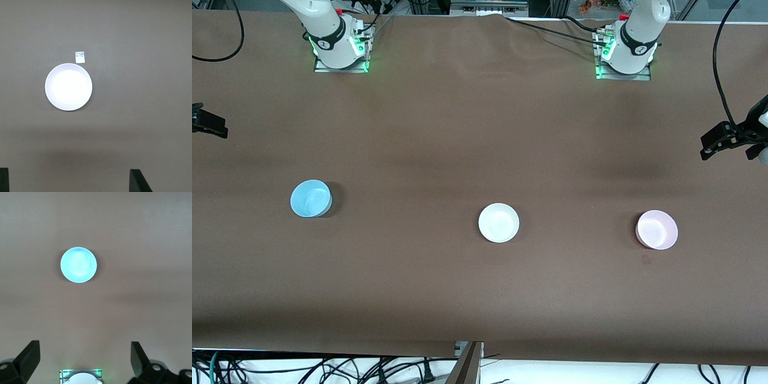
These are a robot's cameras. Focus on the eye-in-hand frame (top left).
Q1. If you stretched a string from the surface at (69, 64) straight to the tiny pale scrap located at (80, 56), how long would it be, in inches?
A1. 1.6 inches.

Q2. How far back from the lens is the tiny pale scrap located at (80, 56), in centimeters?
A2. 55.3 centimeters.

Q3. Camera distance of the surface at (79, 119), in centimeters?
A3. 56.0 centimeters.

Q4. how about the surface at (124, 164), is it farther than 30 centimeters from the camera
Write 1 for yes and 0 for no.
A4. 1

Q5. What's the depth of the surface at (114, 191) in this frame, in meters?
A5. 0.574 meters.

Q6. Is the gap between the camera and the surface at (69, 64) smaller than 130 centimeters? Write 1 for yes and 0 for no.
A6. 1

